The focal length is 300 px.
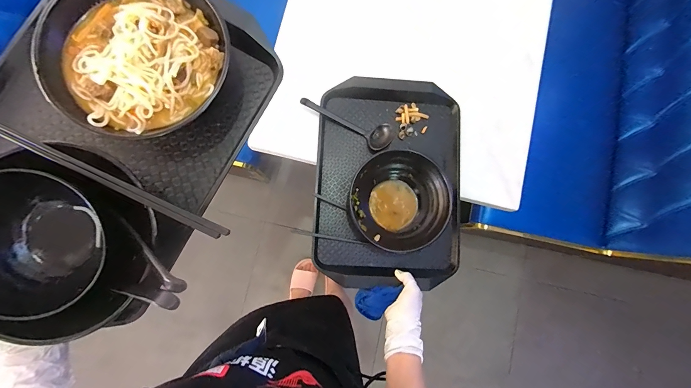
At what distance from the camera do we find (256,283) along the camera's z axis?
1263 mm

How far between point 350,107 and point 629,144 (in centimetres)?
99.2

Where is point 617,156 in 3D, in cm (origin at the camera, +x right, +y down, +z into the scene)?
(92.2, -12.9, 102.6)

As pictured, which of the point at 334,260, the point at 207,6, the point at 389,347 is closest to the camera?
the point at 207,6

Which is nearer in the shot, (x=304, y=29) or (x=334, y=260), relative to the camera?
(x=334, y=260)

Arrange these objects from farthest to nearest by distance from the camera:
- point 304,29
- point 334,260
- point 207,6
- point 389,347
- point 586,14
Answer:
point 586,14 → point 304,29 → point 334,260 → point 389,347 → point 207,6

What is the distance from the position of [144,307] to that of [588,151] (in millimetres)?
1430

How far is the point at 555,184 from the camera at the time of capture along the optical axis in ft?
4.088

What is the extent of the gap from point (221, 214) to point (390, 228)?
946mm

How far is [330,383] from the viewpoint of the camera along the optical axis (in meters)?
0.512

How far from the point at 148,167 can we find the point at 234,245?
990mm

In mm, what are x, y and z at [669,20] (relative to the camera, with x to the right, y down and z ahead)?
(1024, -548, 955)

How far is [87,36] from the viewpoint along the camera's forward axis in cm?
33.4

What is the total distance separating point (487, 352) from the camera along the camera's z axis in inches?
53.58

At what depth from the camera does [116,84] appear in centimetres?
31.8

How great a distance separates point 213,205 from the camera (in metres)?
1.301

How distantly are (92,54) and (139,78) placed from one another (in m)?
0.068

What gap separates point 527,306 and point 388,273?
3.550 ft

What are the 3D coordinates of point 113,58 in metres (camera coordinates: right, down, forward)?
(-0.248, -0.145, 0.323)

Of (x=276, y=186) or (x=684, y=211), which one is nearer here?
(x=684, y=211)

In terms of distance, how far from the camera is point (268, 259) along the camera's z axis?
1290 millimetres

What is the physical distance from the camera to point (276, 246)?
51.48 inches
